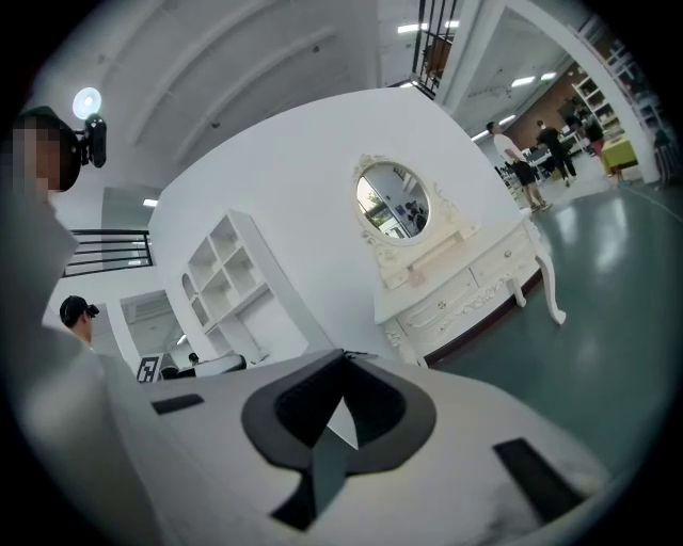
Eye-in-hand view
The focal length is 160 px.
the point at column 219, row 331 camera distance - 125.6cm.
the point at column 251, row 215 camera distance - 127.8cm.
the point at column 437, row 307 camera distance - 63.5cm.
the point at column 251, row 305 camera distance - 138.5cm.
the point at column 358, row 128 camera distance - 100.9cm.
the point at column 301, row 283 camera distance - 125.4cm.
